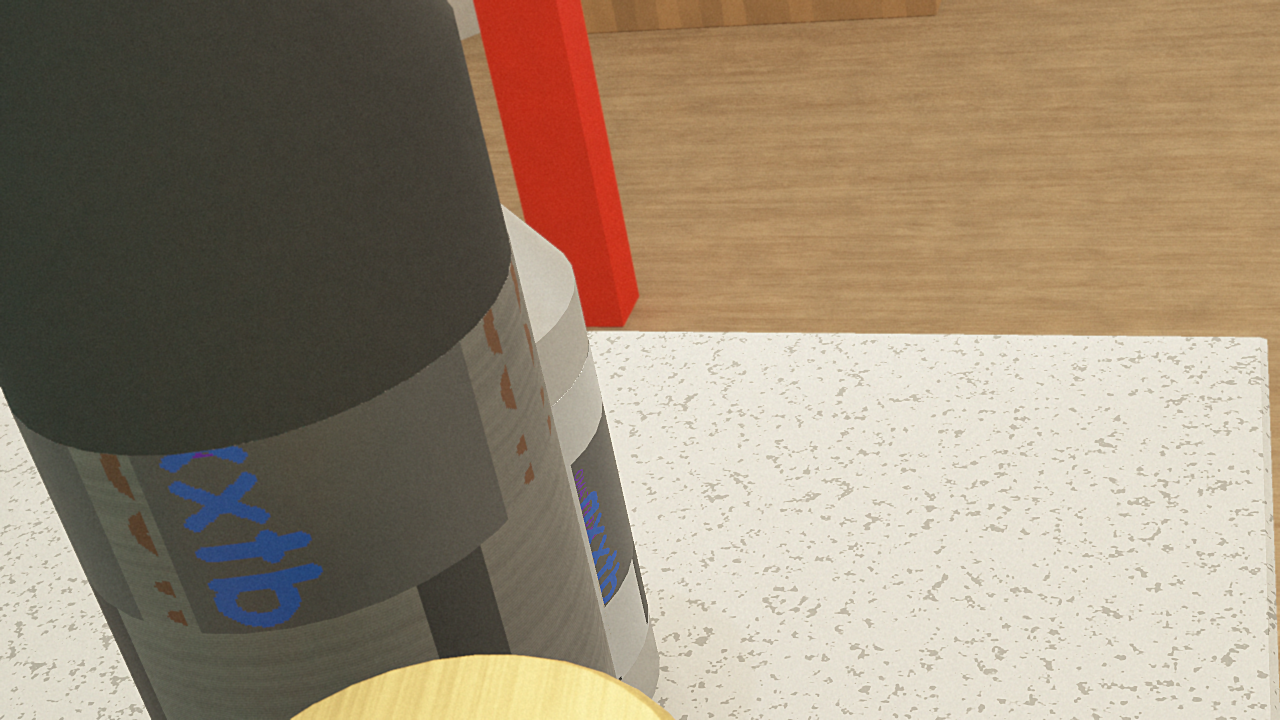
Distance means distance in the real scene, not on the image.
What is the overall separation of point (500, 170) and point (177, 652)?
2.417 meters

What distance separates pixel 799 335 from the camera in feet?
1.617

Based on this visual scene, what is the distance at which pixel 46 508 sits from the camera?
0.484 metres

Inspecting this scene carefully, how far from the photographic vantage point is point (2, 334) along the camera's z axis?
0.706ft

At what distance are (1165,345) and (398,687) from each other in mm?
323

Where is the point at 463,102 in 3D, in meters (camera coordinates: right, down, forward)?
(-0.024, -0.035, 0.225)

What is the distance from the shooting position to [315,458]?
219mm

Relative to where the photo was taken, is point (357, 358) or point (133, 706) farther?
point (133, 706)

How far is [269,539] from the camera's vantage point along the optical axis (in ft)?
0.733

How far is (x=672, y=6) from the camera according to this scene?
2.965 m

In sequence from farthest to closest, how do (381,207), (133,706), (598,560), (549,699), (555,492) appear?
(133,706) → (598,560) → (555,492) → (381,207) → (549,699)

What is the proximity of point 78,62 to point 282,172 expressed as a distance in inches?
1.03

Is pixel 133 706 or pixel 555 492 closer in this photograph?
pixel 555 492

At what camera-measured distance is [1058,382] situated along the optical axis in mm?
451

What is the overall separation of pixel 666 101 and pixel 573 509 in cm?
250.9

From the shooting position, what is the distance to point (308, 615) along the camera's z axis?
0.758ft

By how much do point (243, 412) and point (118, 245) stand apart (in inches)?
1.07

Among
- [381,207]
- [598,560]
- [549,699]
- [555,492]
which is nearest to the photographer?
[549,699]

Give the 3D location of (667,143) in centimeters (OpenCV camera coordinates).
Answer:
(4.3, -33.7, 260.6)

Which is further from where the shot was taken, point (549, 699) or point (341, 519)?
point (341, 519)

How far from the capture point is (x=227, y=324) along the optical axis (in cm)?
20.6

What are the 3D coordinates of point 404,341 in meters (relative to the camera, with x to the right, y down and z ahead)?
(-0.031, -0.002, 0.219)

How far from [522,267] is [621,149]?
7.604ft
